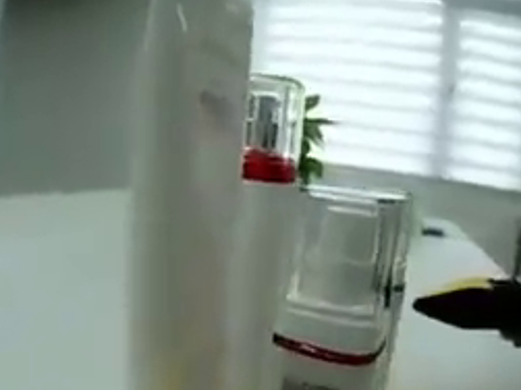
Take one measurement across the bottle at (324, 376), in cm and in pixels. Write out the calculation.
Real size ~ 2.9 cm
Edge pixels: (276, 369), (374, 385)
Apparent size = sqrt((374 - 276)**2 + (385 - 369)**2) = 99 px
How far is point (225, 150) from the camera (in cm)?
14.0
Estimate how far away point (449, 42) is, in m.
2.241
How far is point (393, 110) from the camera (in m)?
2.388
